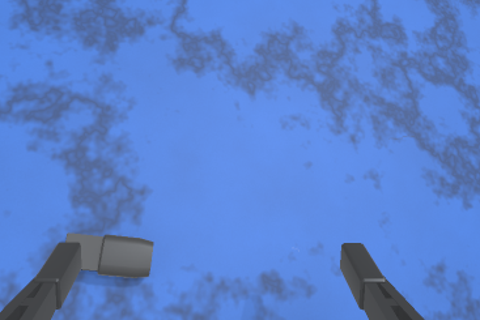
Q: For the fingers to point straight at the spot at [296, 131], how much horizontal and vertical travel is needed (millimeters)? Return JSON. Count right and down as positive.
A: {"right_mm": 47, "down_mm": -7}
Q: closest to fingertips? the spot at [169, 233] / the spot at [450, 285]
Return JSON.
A: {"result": "spot at [169, 233]"}
Q: Where along the depth axis is the plug, counting from the camera (millimeters)? Return JSON.
A: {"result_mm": 199}
Q: Give me the range from the camera to the spot at [296, 131]. [millimeters] Return JSON.
A: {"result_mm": 261}
Q: Please report the left/right offset of the plug from the gripper. [millimeters] Return JSON. Count right as positive.
A: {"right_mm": -42}
